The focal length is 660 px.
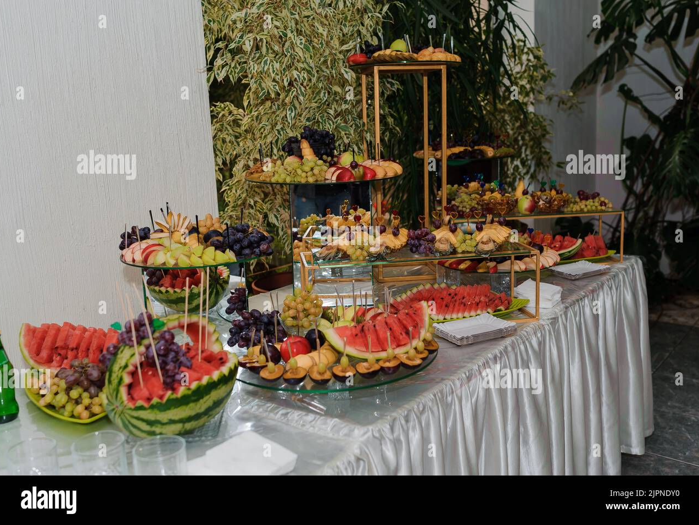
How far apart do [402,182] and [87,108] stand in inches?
81.9

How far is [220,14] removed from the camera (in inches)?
141

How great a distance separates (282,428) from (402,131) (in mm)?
2818

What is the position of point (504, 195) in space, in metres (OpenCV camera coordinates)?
(0.68, -0.29, 2.86)

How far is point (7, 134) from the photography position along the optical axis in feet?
7.13

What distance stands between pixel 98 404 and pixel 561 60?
16.6ft

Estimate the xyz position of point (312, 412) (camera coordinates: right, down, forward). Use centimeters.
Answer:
(-8, 34, 149)

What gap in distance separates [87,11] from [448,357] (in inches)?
70.0

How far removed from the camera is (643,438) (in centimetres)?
280

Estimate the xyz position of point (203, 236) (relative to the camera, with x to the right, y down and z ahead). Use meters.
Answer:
(-0.46, -0.08, 2.07)

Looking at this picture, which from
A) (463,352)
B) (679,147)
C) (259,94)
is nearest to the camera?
(463,352)

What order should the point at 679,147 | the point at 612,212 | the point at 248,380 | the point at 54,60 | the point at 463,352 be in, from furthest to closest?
the point at 679,147 → the point at 612,212 → the point at 54,60 → the point at 463,352 → the point at 248,380

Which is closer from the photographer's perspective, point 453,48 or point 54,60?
point 54,60

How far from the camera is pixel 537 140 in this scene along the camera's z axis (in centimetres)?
501

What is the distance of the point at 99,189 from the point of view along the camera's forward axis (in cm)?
246

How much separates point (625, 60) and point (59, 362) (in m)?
4.78

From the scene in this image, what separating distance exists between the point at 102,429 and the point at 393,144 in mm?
2989

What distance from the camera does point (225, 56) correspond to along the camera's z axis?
3.33 m

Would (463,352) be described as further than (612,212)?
No

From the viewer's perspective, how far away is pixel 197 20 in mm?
2757

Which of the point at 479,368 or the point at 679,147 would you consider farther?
the point at 679,147

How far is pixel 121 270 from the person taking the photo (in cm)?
257

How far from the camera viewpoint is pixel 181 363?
4.31ft
